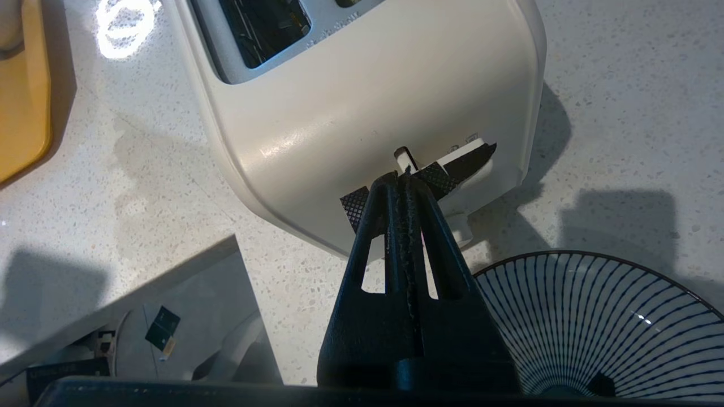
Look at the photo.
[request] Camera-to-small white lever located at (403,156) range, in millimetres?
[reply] The camera is 126 mm from the small white lever located at (403,156).
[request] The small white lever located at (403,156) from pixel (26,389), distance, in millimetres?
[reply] Just about 1437 mm.
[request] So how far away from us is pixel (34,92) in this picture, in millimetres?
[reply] It's about 392 mm away.
